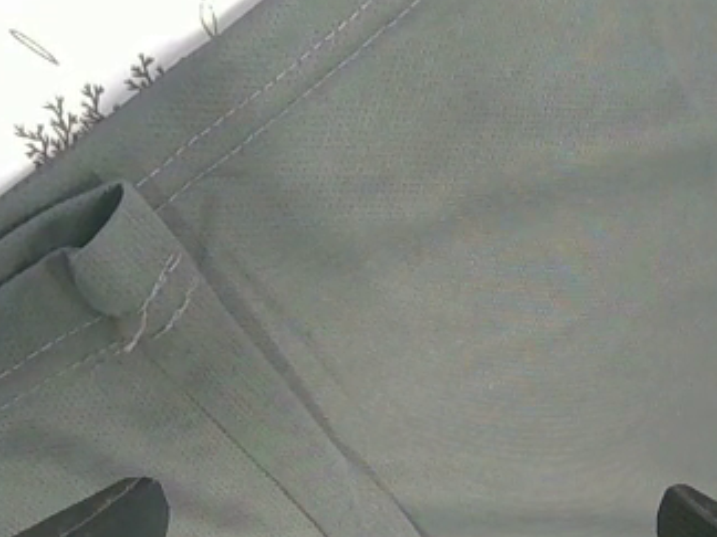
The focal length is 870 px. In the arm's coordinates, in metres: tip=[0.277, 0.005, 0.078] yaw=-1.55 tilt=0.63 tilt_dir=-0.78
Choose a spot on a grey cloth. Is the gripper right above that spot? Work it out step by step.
Grey cloth: at (603, 188)
Spot straight below the gripper: (277, 366)
Gap right in the picture ≈ 0.088 m
Gap up in the picture ≈ 0.033 m
Picture right, in the arm's axes = (cos(yaw), sin(yaw)) = (cos(-1.55), sin(-1.55)) = (0.021, -1.000)
Picture up, in the arm's axes = (-sin(yaw), cos(yaw)) = (1.000, 0.021)
Move = gap right × picture right + gap up × picture up = 0.088 × (0.021, -1.000) + 0.033 × (1.000, 0.021) = (0.035, -0.087) m
Target = tip + move = (0.277, 0.005) + (0.035, -0.087) = (0.312, -0.082) m
Length of the move = √(0.035² + (-0.087)²) = 0.094 m
Lined up (within 0.02 m)? 0.094 ≥ 0.02, so no
